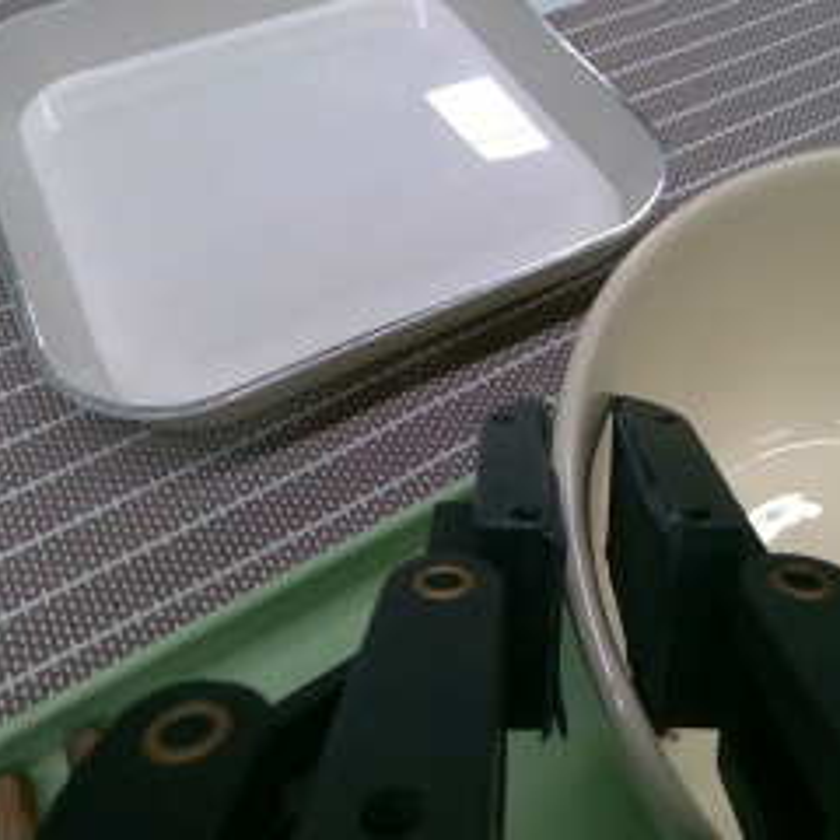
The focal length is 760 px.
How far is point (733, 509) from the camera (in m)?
0.07
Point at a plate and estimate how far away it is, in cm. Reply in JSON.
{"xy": [292, 176], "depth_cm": 20.1}
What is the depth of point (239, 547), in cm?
14.7
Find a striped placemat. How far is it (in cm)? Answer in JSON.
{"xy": [1, 533], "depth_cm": 14.7}
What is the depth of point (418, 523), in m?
0.14
